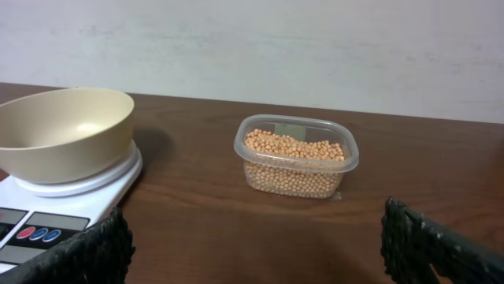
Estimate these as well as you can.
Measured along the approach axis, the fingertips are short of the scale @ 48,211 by 14.8 cm.
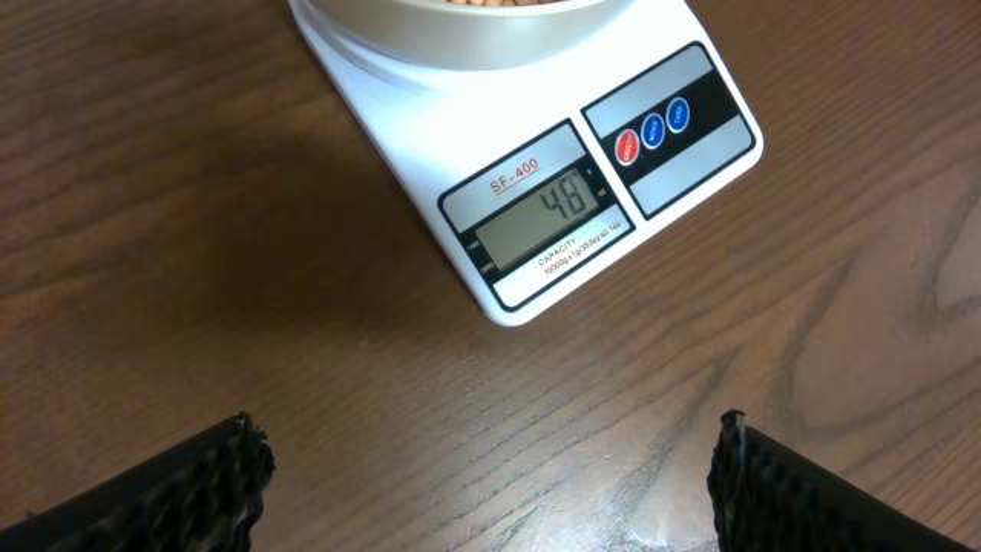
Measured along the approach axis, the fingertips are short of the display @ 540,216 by 12.5 cm.
